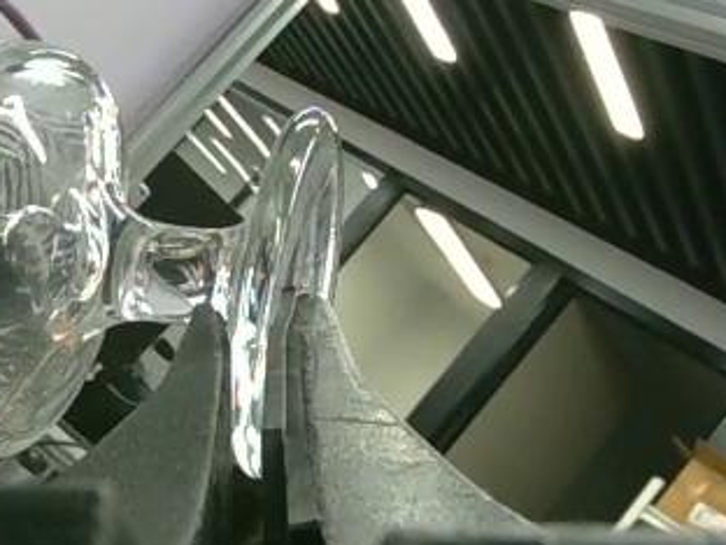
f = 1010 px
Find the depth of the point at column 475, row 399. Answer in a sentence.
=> The camera is separated from the point at column 475, row 399 by 4.41 m.
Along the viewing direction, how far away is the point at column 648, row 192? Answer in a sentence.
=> The distance from the camera to the point at column 648, row 192 comes out to 3.82 m.
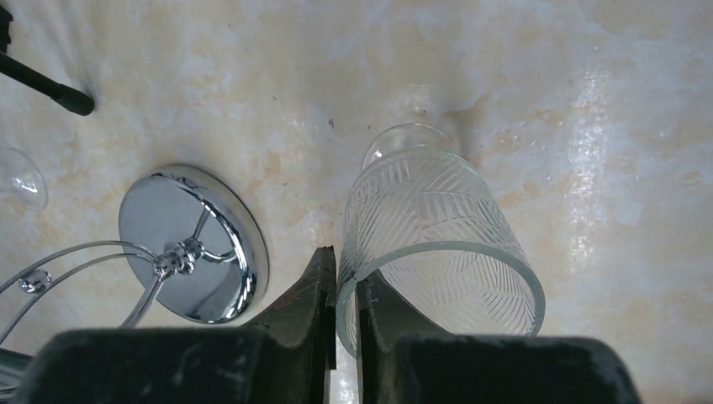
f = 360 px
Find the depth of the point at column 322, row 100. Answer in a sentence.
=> The camera is separated from the point at column 322, row 100 by 0.23 m.
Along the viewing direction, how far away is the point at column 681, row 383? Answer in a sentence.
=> The distance from the camera to the point at column 681, row 383 comes out to 0.22 m.
